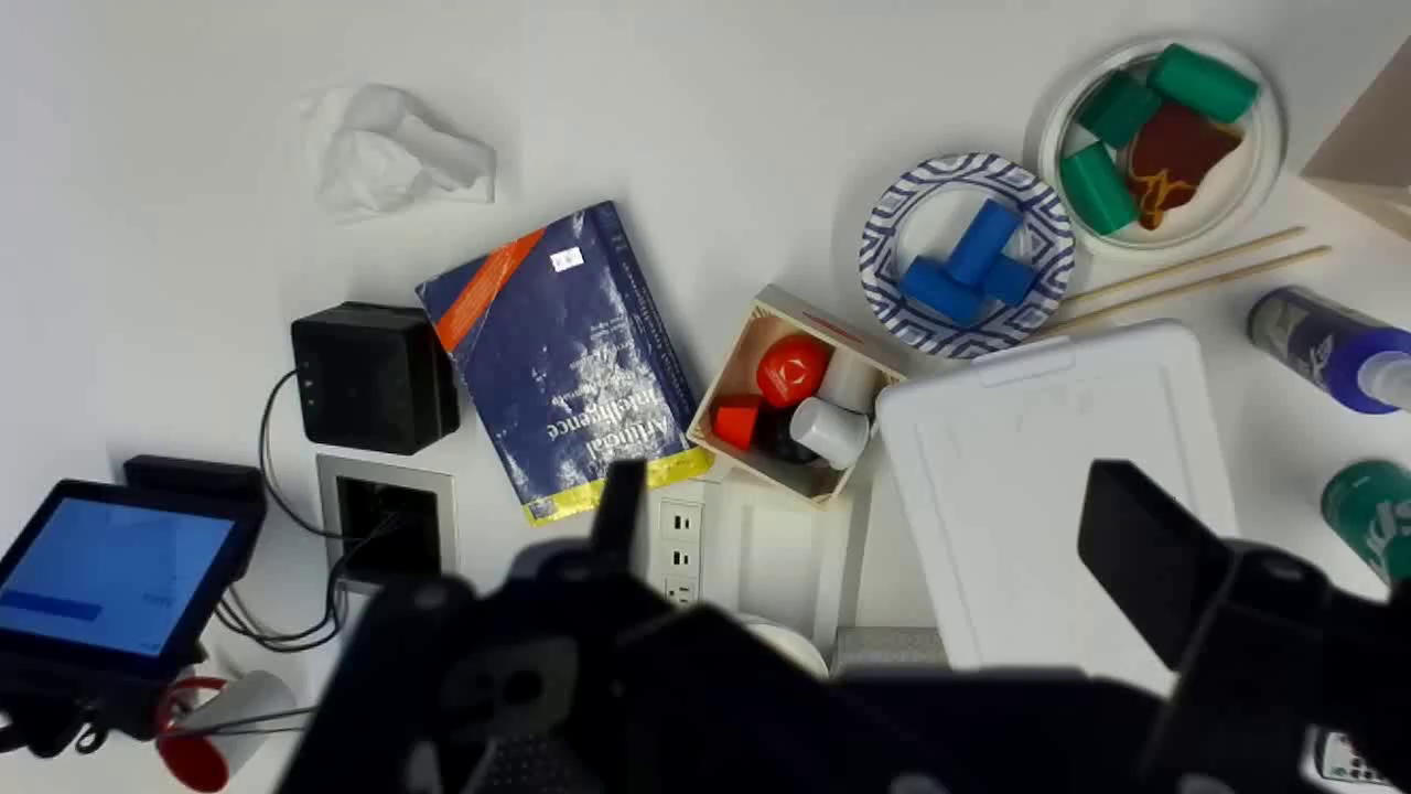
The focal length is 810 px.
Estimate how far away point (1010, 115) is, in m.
0.583
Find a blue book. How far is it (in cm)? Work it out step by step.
Location: (563, 352)
Opposite edges: (477, 411), (667, 330)
Apparent size = sqrt((667 - 477)^2 + (411 - 330)^2) = 207 px
True size ≈ 18.3 cm
Distance from the camera = focal length * true size / apparent size = 810 * 18.3 / 207 = 71.6 cm
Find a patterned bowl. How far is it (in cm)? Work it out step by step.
Location: (883, 249)
Opposite edges: (861, 284), (1071, 226)
Apparent size = sqrt((1071 - 861)^2 + (284 - 226)^2) = 218 px
True size ≈ 14.9 cm
Distance from the camera = focal length * true size / apparent size = 810 * 14.9 / 218 = 55.4 cm
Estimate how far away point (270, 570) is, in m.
0.881
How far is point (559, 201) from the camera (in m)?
0.686
